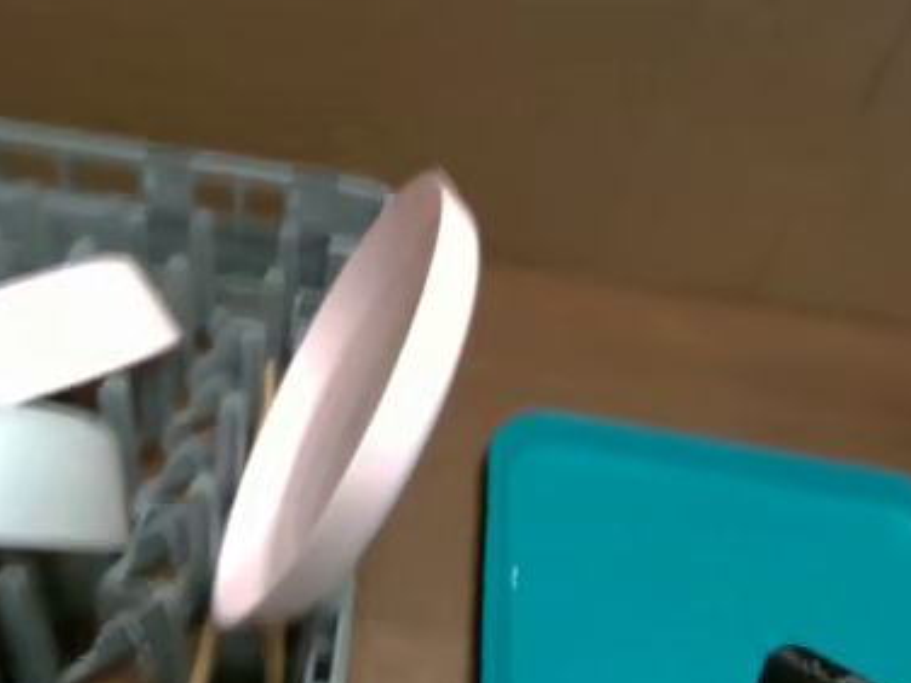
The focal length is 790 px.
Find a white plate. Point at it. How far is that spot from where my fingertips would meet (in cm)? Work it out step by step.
Where the fingertips would meet: pixel (375, 678), depth ≈ 9.5 cm
White plate: pixel (340, 386), depth ≈ 36.5 cm
Ahead = object depth - fingertip depth = 36.5 - 9.5 = 27.0 cm
Right of the fingertips ≈ -1.9 cm
Down from the fingertips ≈ -4.0 cm
Total distance = √(ahead² + right² + down²) = √(27.0² + (-1.9)² + (-4.0)²) = 27.4 cm
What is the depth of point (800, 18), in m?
0.53
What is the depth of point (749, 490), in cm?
48.5
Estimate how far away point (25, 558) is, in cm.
27.1
